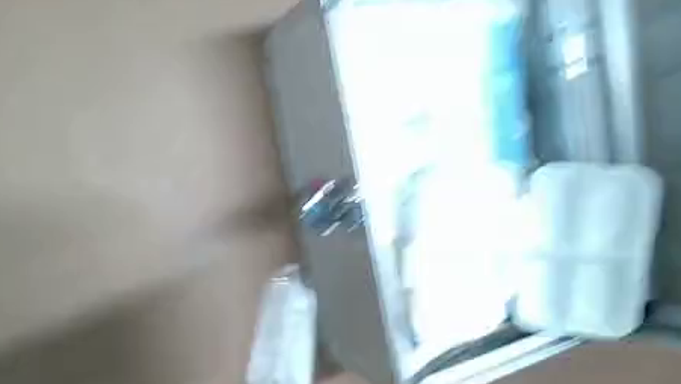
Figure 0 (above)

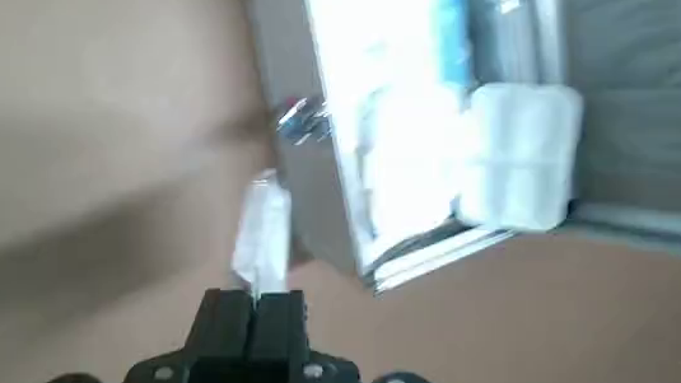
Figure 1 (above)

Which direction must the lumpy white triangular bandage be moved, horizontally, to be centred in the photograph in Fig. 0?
left
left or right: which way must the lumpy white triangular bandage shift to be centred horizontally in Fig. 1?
left
